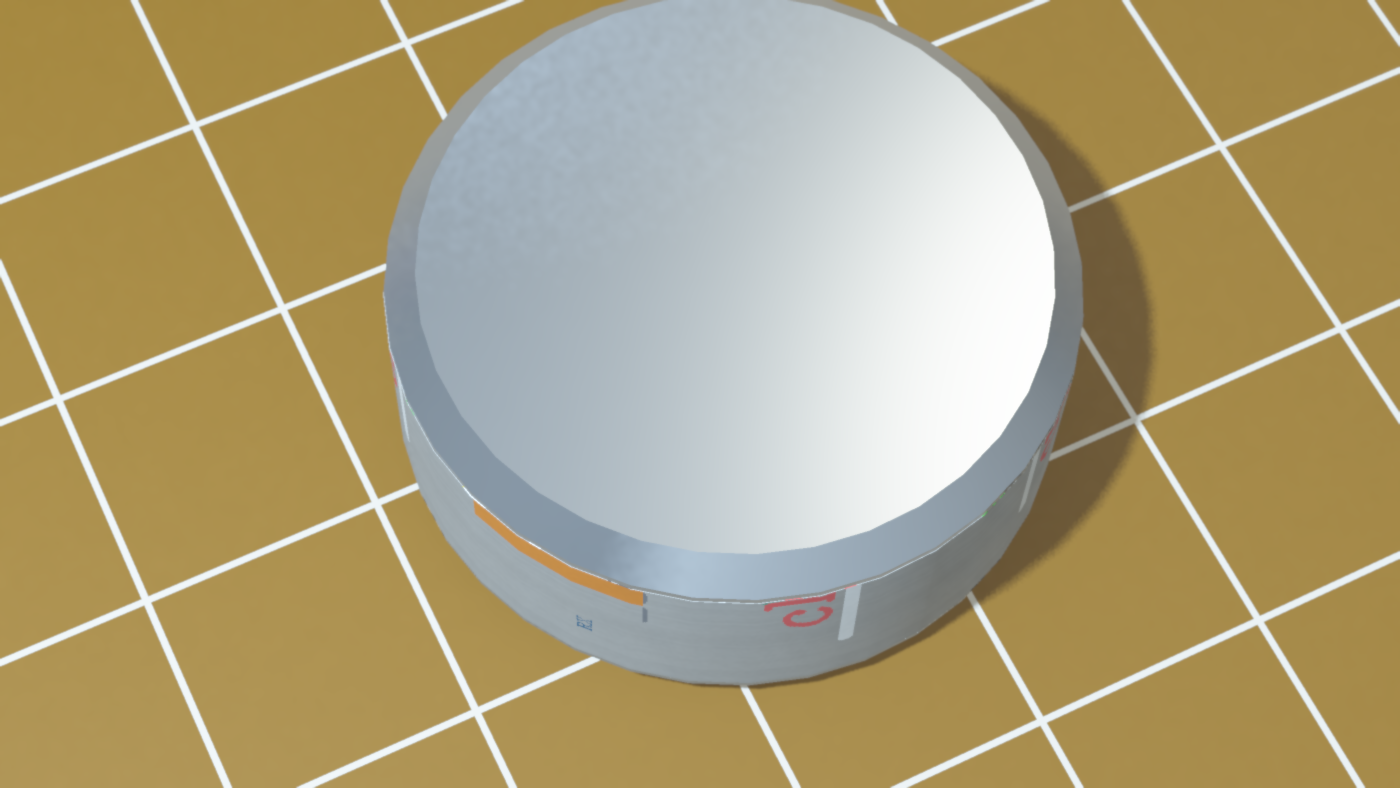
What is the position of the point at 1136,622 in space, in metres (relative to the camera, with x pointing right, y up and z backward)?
(0.055, -0.029, -0.378)

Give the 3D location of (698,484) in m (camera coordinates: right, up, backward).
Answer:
(0.000, -0.010, -0.346)

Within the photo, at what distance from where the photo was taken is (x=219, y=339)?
39.3 cm

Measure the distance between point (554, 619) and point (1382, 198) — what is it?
0.426ft

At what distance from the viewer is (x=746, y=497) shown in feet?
1.135

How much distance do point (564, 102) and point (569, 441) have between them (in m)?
0.047

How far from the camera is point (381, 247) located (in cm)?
40.0

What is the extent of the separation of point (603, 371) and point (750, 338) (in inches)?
0.71

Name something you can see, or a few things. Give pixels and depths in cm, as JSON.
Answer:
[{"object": "can", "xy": [731, 334], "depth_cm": 35.5}]

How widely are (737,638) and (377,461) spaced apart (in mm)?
59

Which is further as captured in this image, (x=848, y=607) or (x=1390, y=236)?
(x=1390, y=236)

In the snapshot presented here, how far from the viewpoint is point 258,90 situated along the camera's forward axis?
0.411m

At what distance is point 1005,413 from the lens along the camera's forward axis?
0.351 metres

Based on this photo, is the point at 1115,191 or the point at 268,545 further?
the point at 1115,191

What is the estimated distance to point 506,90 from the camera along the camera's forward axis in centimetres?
37.0

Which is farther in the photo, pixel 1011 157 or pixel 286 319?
pixel 286 319

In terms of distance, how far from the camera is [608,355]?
0.354 m

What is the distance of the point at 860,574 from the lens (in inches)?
13.61
